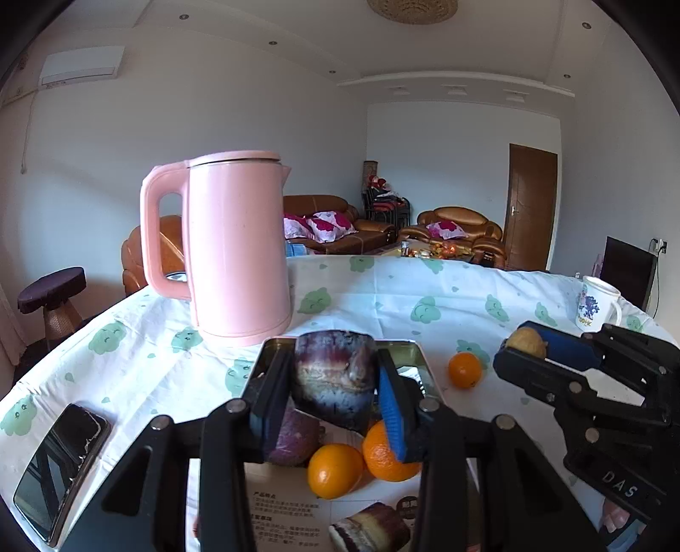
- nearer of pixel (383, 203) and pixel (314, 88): Pixel (314, 88).
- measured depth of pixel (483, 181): 344 centimetres.
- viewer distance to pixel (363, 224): 356 centimetres.
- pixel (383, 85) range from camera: 313 centimetres.
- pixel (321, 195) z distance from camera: 335 centimetres.
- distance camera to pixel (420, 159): 390 centimetres.
